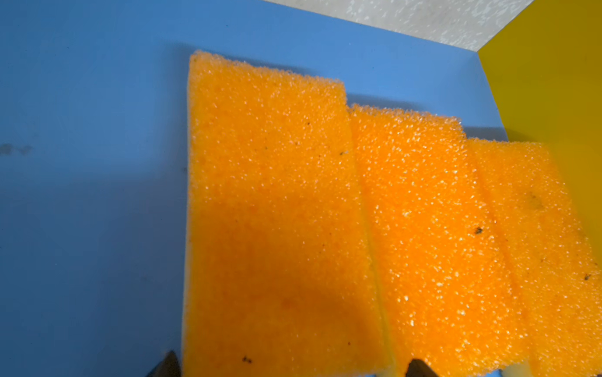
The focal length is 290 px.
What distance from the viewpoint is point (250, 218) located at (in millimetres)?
105

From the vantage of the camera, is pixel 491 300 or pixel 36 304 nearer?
pixel 36 304

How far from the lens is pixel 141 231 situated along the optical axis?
0.107 meters

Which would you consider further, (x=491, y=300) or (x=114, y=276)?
(x=491, y=300)

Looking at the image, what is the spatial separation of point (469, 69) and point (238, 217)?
0.209 meters

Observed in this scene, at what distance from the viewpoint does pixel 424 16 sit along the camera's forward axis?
1.387ft

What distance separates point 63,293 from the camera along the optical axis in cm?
9.2

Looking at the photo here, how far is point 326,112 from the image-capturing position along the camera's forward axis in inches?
5.31

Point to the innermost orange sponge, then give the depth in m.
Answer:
(272, 220), 0.108 m

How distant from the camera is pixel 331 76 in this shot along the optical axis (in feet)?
0.560

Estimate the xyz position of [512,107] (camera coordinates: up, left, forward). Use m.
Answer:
(0.051, -0.144, 0.211)

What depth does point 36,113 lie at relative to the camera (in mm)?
108

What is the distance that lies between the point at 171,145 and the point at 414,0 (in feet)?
1.288

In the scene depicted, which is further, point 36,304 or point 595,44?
point 595,44

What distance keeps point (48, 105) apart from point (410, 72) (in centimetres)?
19.1

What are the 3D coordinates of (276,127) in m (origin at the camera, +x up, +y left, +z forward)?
(0.023, 0.010, 0.123)

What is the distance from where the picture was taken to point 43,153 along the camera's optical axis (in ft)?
0.341

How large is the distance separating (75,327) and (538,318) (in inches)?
7.42
